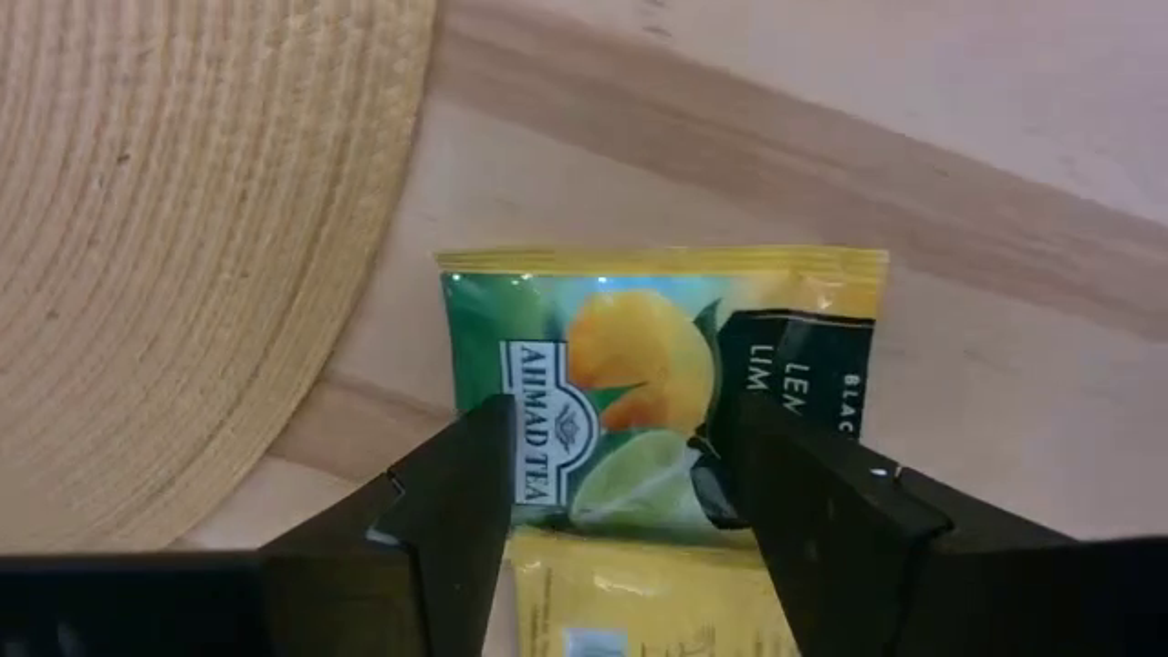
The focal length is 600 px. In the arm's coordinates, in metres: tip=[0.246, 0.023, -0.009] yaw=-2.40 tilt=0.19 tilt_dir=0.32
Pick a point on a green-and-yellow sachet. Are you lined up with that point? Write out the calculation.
Green-and-yellow sachet: pixel (656, 395)
Where the gripper would land: (640, 421)
Gap right in the image ≈ 0.002 m
Gap up in the image ≈ 0.005 m
Image right, in the arm's axes = (cos(yaw), sin(yaw)) = (cos(-2.40), sin(-2.40)) = (-0.737, -0.675)
Image up, in the arm's axes = (-sin(yaw), cos(yaw)) = (0.675, -0.737)
Move = gap right × image right + gap up × image up = 0.002 × (-0.737, -0.675) + 0.005 × (0.675, -0.737) = (0.002, -0.005) m
New position = tip + move = (0.246, 0.023) + (0.002, -0.005) = (0.248, 0.018) m
Length of the move = √(0.002² + (-0.005)²) = 0.005 m
Lined up (within 0.02 m)? 0.005 < 0.02, so yes
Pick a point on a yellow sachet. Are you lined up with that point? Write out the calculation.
Yellow sachet: pixel (621, 612)
Where the gripper would land: (640, 421)
Gap right in the image ≈ -0.004 m
Gap up in the image ≈ -0.045 m
Image right, in the arm's axes = (cos(yaw), sin(yaw)) = (cos(-2.40), sin(-2.40)) = (-0.737, -0.675)
Image up, in the arm's axes = (-sin(yaw), cos(yaw)) = (0.675, -0.737)
Move = gap right × image right + gap up × image up = -0.004 × (-0.737, -0.675) + (-0.045) × (0.675, -0.737) = (-0.027, 0.036) m
New position = tip + move = (0.246, 0.023) + (-0.027, 0.036) = (0.219, 0.059) m
Length of the move = √((-0.027)² + 0.036²) = 0.045 m
Lined up (within 0.02 m)? 0.045 ≥ 0.02, so no
